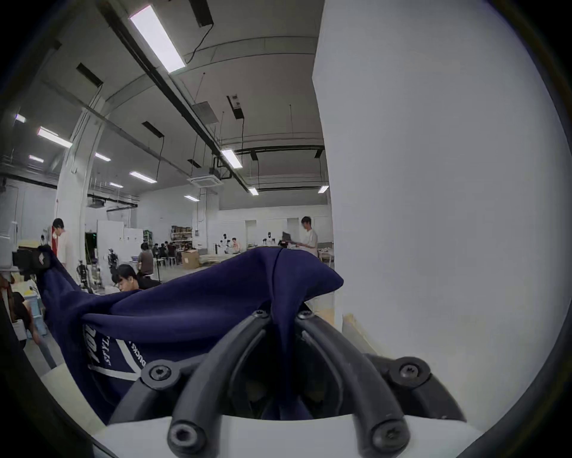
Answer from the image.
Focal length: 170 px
Along the camera's viewing axis, point column 377, row 333 is 0.57 metres out.
Seen from the camera, point column 146, row 274 lies at a depth of 3.35 metres.
The camera's distance to point column 284, row 114 comes out to 4.80 metres.
Of point column 344, row 290 and point column 211, row 212, nearest the camera position is point column 344, row 290.
Comparing point column 148, row 139 with point column 403, row 310, the object at greater depth is point column 148, row 139.
